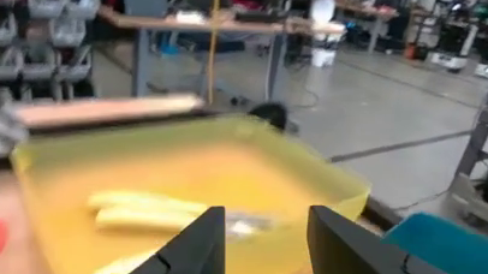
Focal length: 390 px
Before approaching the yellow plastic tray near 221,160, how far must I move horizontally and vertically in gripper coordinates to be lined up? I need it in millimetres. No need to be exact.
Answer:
left by 18 mm and down by 109 mm
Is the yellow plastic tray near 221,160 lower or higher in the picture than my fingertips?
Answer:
higher
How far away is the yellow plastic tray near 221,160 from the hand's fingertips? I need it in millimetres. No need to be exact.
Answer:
341 mm
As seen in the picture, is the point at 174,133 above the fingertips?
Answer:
yes
